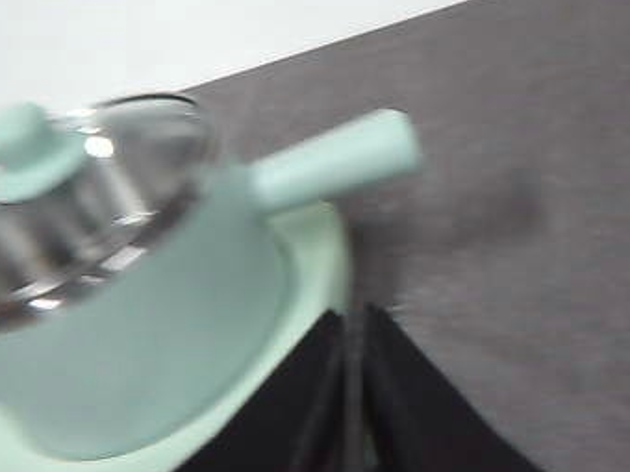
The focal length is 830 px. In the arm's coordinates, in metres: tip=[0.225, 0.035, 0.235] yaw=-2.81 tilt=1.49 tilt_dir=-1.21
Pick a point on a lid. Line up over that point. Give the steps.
Lid: at (76, 193)
Spot straight below the gripper: below the image
Error right in the image ≈ -0.153 m
Error up in the image ≈ 0.225 m
Image right, in the arm's axes = (cos(yaw), sin(yaw)) = (cos(-2.81), sin(-2.81)) = (-0.946, -0.326)
Image up, in the arm's axes = (-sin(yaw), cos(yaw)) = (0.326, -0.946)
Move = error right × image right + error up × image up = -0.153 × (-0.946, -0.326) + 0.225 × (0.326, -0.946) = (0.218, -0.163) m
New position = tip + move = (0.225, 0.035) + (0.218, -0.163) = (0.443, -0.128) m
Length of the move = √(0.218² + (-0.163)²) = 0.272 m
Lined up before moving (within 0.02 m)? 0.272 ≥ 0.02, so no
